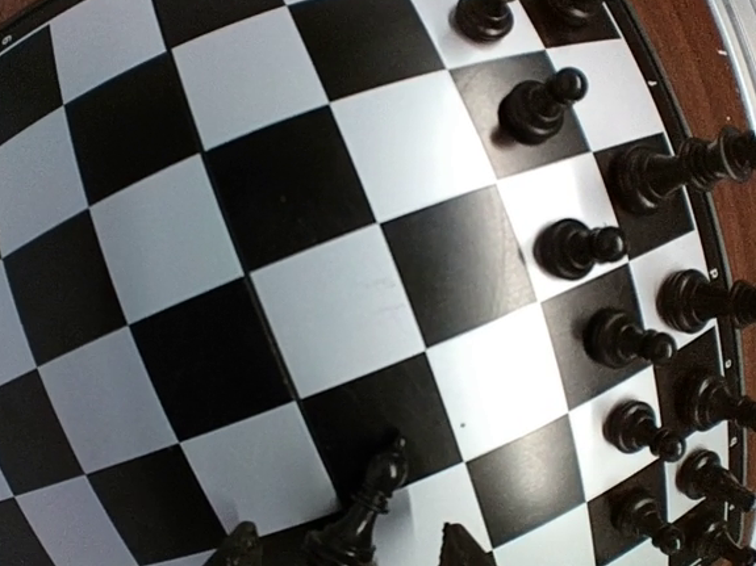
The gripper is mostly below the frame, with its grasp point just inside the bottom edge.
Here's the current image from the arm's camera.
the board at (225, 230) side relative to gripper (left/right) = Left.
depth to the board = 98 mm.
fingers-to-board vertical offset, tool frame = Up by 64 mm.
